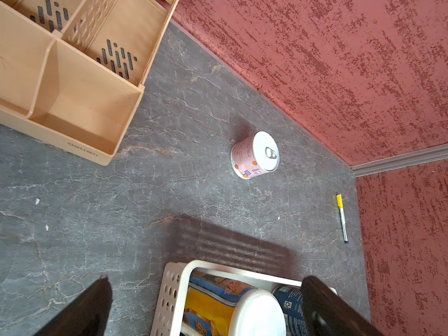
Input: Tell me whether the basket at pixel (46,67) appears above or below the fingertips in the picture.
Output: above
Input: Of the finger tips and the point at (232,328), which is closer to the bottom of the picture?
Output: the point at (232,328)
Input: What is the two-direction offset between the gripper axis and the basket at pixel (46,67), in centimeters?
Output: 14.7 to the left, 8.8 up
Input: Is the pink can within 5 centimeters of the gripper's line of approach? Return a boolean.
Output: false
